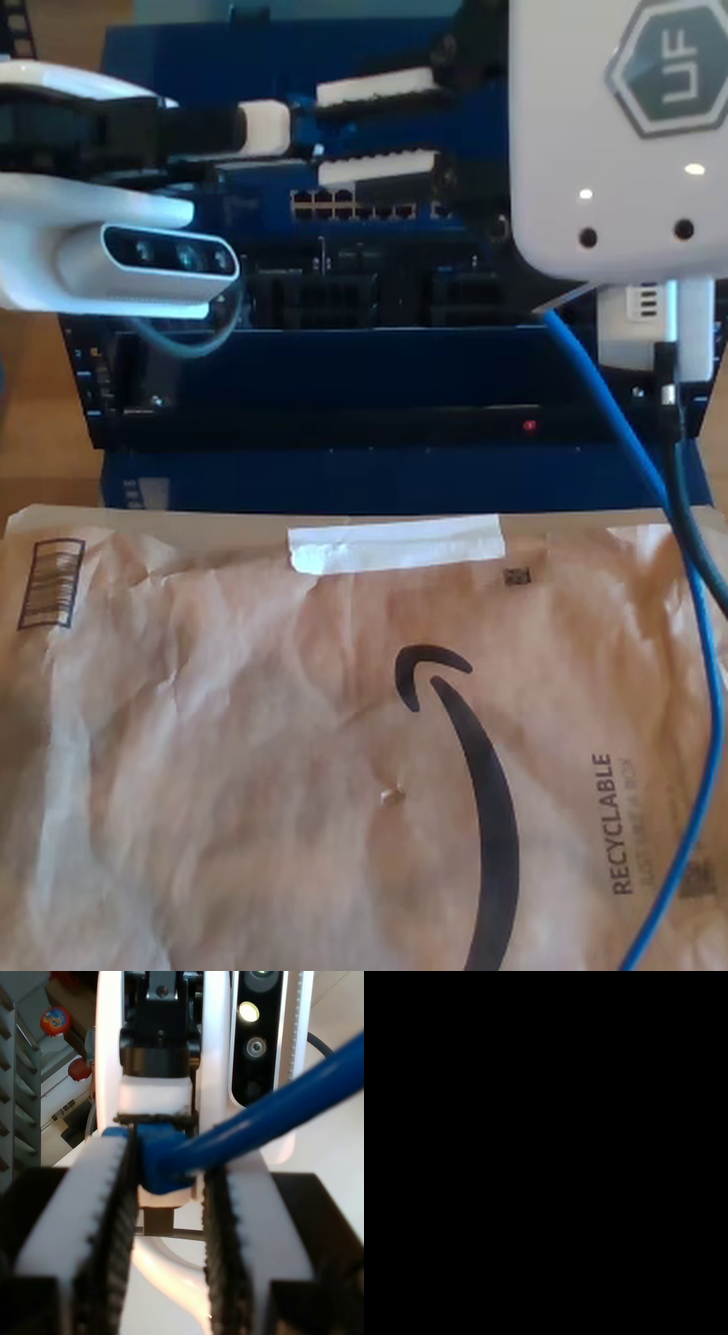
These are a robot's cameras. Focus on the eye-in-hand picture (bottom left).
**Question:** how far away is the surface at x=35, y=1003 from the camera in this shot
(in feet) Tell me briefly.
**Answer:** Looking through the camera, the surface at x=35, y=1003 is about 13.9 feet away.

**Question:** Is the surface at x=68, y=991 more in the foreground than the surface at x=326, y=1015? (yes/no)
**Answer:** no

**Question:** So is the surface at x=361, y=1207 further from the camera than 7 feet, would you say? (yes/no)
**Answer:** no

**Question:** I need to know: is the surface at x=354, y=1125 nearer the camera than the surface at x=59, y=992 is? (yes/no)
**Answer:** yes

